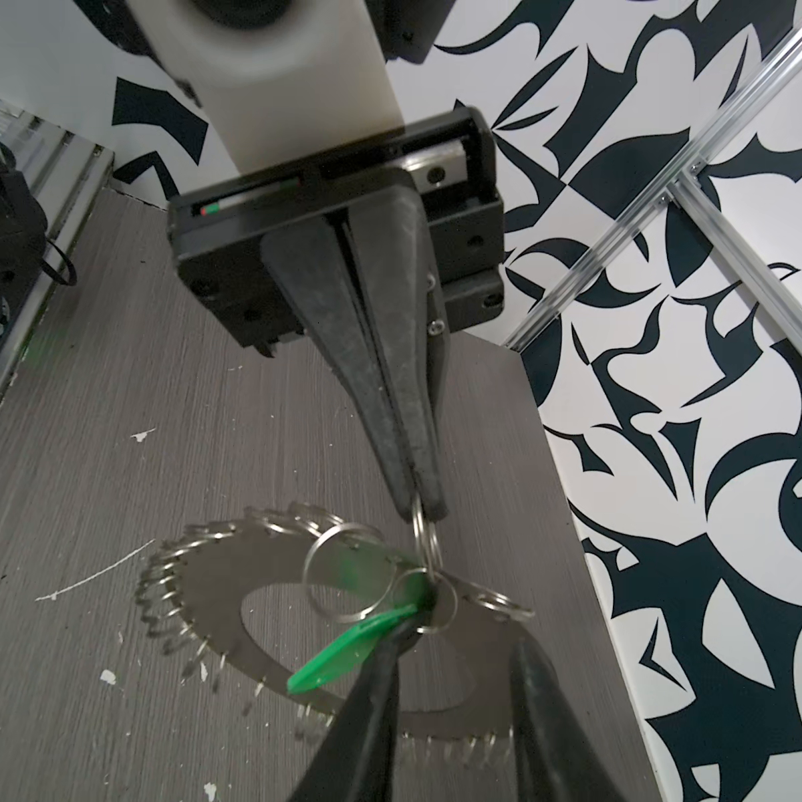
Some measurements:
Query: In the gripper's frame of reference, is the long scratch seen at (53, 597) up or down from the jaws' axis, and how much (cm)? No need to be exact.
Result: down: 18 cm
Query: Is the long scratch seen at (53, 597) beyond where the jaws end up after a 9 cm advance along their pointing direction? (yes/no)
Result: yes
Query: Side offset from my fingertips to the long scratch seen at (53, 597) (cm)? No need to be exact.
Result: left: 29 cm
